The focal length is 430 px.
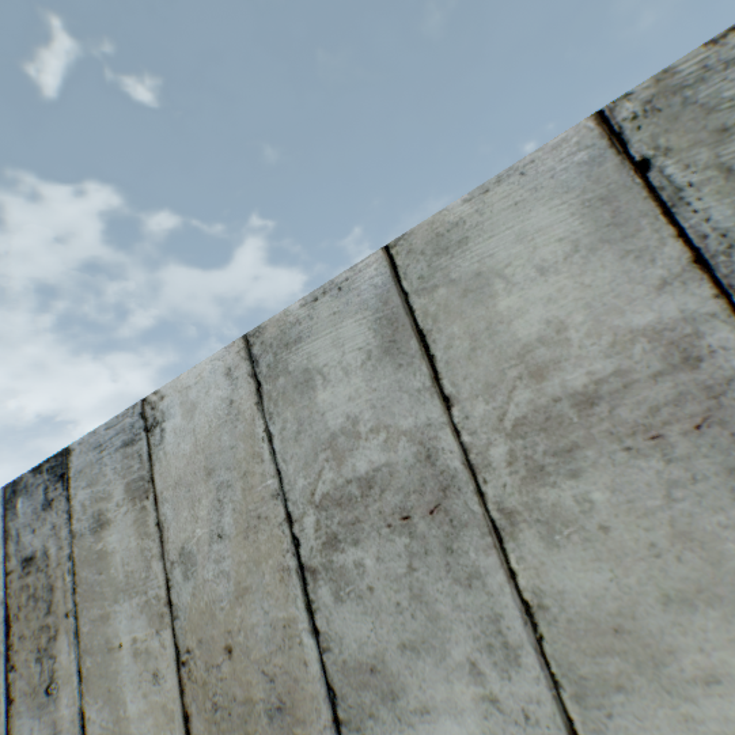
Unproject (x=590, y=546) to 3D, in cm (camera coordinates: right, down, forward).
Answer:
(93, 75, 188)

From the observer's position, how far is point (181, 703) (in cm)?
292

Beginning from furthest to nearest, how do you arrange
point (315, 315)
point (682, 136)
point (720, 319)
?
point (315, 315) > point (682, 136) > point (720, 319)

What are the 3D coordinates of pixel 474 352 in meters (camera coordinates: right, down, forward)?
(0.54, -0.08, 2.23)

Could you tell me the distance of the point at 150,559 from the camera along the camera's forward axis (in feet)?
10.7

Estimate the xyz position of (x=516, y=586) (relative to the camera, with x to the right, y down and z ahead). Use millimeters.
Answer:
(666, 976, 2004)

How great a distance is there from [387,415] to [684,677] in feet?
5.14

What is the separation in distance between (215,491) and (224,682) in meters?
1.15

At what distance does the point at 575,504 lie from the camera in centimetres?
193

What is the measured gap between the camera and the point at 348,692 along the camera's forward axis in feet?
7.68

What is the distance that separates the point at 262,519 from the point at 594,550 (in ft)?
6.10

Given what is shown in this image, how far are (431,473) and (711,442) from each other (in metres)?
1.16

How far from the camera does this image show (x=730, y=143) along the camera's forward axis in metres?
1.80

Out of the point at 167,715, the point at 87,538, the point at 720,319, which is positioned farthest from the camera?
the point at 87,538

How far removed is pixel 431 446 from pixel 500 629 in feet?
2.81

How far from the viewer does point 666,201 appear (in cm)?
189

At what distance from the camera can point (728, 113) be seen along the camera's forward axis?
182cm

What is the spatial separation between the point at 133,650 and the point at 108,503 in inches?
43.9

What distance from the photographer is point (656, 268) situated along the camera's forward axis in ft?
6.17

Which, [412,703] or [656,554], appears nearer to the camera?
[656,554]

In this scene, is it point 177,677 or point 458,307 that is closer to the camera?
point 458,307

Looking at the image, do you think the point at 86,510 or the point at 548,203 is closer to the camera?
the point at 548,203

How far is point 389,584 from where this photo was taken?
7.56 feet
